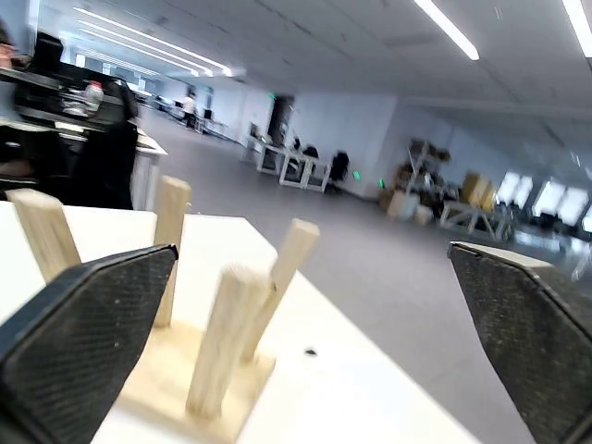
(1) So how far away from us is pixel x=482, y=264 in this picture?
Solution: 3.2 in, roughly.
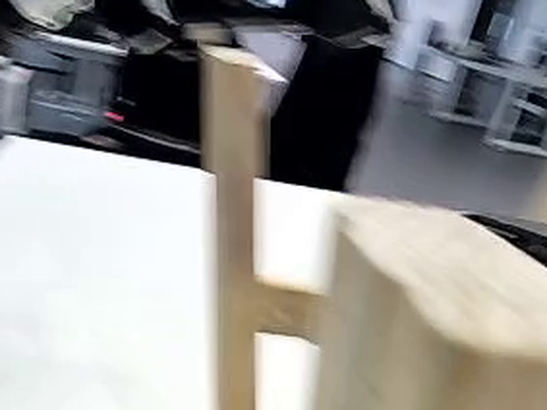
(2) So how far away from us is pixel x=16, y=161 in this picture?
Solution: 29.9 in, roughly.
